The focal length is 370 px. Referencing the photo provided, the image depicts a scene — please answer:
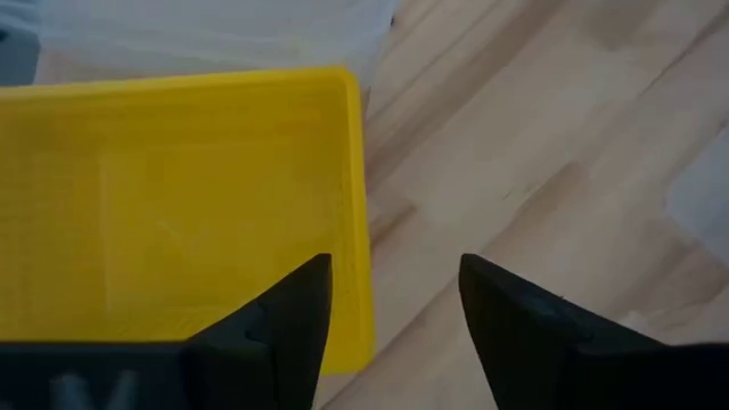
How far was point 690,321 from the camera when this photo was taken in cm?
34.9

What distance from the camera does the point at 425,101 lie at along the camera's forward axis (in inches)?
14.04

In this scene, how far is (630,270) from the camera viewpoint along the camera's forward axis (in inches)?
13.82

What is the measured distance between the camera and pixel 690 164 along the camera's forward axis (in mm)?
353

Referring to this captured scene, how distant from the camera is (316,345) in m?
0.086

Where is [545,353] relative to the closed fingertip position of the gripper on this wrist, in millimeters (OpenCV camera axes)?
(22, 7, -44)

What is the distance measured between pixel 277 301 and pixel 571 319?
0.182 ft

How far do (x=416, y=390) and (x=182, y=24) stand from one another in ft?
1.387

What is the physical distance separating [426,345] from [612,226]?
213 mm

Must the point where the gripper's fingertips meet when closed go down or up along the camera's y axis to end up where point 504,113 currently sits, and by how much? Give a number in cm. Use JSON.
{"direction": "up", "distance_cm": 11.1}

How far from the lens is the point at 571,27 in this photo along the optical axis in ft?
1.172

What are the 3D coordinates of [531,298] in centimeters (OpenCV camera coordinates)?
(3.4, 1.9, 7.6)

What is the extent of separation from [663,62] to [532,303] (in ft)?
1.359

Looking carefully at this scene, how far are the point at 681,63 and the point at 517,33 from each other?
0.162 metres

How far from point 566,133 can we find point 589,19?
0.115 meters

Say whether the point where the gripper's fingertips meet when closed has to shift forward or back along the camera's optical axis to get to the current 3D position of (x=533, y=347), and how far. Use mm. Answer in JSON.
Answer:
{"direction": "back", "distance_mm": 40}

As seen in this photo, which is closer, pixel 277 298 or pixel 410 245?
pixel 277 298

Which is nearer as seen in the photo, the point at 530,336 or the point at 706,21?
the point at 530,336

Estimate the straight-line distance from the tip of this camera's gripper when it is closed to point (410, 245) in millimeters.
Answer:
246

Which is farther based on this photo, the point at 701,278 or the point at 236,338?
the point at 701,278

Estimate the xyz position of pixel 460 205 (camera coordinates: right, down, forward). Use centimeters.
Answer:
(9.0, -0.3, 35.4)

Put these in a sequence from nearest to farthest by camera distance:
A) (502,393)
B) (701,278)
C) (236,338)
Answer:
(236,338) < (502,393) < (701,278)

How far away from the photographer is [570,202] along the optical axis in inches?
13.91

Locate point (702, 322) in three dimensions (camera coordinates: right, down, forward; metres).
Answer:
(0.321, 0.109, 0.349)

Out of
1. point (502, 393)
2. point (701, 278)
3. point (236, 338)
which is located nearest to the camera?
point (236, 338)

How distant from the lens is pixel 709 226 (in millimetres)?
351

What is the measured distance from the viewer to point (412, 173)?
1.165ft
